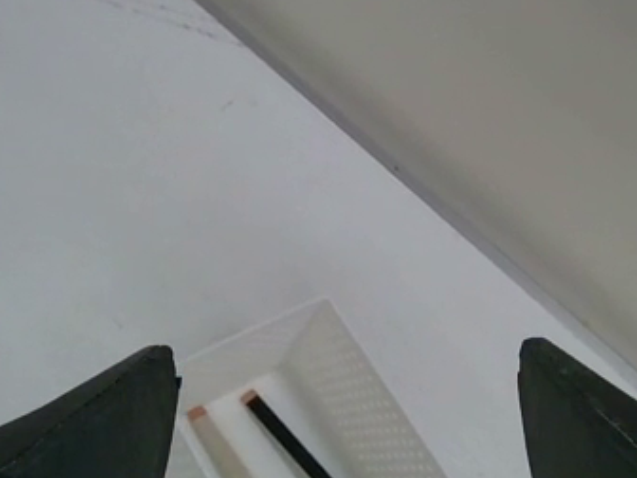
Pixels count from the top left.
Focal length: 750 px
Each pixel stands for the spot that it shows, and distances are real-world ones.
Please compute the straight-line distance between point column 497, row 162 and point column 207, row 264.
25.2 centimetres
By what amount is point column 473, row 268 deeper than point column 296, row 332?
14.5 centimetres
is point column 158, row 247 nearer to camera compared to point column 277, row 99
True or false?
true
